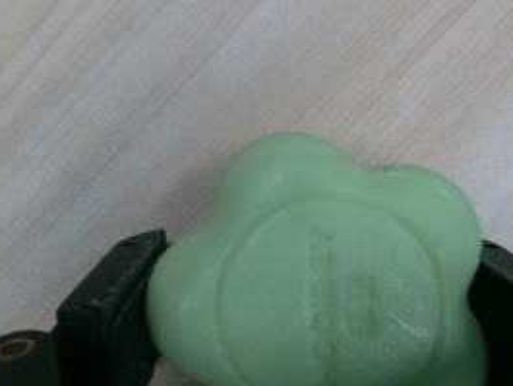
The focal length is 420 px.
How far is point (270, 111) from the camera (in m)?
0.107
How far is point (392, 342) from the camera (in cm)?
6.8
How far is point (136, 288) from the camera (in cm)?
7.4
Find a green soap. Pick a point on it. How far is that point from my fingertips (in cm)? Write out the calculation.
Where the fingertips would meet: at (303, 260), depth ≈ 11.4 cm
Green soap: at (308, 311), depth ≈ 6.7 cm
Ahead = object depth − fingertip depth = 6.7 − 11.4 = -4.7 cm
Right of the fingertips ≈ -0.3 cm
Down from the fingertips ≈ 0.5 cm
Straight-line distance = √(ahead² + right² + down²) = √((-4.7)² + (-0.3)² + 0.5²) = 4.7 cm
